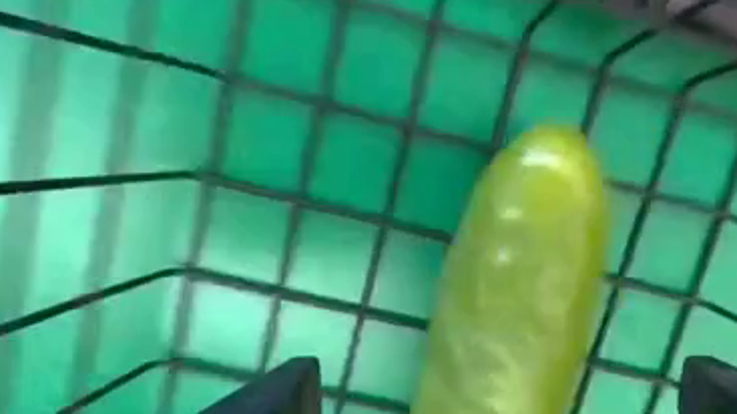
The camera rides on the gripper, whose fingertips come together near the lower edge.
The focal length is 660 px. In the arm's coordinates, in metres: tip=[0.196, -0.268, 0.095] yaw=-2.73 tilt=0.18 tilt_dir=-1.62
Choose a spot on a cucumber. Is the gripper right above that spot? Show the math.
Cucumber: pixel (499, 386)
Going straight down, the gripper lands at: (477, 310)
Error right in the image ≈ 0.006 m
Error up in the image ≈ -0.020 m
Image right, in the arm's axes = (cos(yaw), sin(yaw)) = (cos(-2.73), sin(-2.73)) = (-0.916, -0.400)
Image up, in the arm's axes = (-sin(yaw), cos(yaw)) = (0.400, -0.916)
Move = error right * image right + error up * image up = 0.006 * (-0.916, -0.400) + (-0.020) * (0.400, -0.916) = (-0.013, 0.016) m
Target = tip + move = (0.196, -0.268) + (-0.013, 0.016) = (0.183, -0.252) m
Distance to move = sqrt((-0.013)^2 + 0.016^2) = 0.021 m
Lined up (within 0.02 m)? 0.021 >= 0.02, so no
